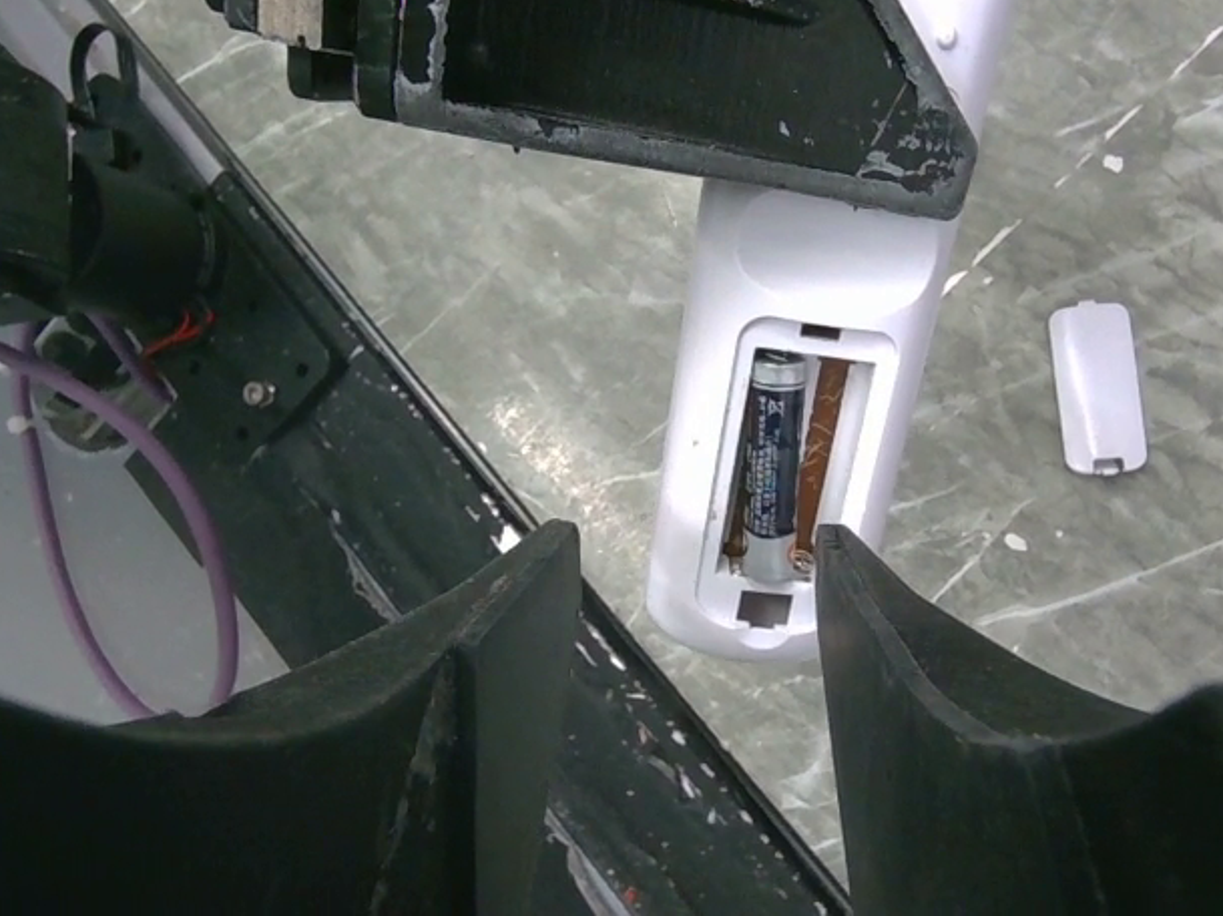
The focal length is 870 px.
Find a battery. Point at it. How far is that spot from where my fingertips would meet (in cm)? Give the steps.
Where the fingertips would meet: pixel (691, 539), depth ≈ 14.9 cm
Battery: pixel (776, 372), depth ≈ 15.0 cm
Forward = object depth − fingertip depth = 15.0 − 14.9 = 0.1 cm
Right of the fingertips ≈ 1.5 cm
Down from the fingertips ≈ -2.9 cm
Straight-line distance = √(forward² + right² + down²) = √(0.1² + 1.5² + (-2.9)²) = 3.3 cm
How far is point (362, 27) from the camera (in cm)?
9.9
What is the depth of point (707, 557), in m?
0.164
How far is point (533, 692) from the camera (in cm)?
11.5
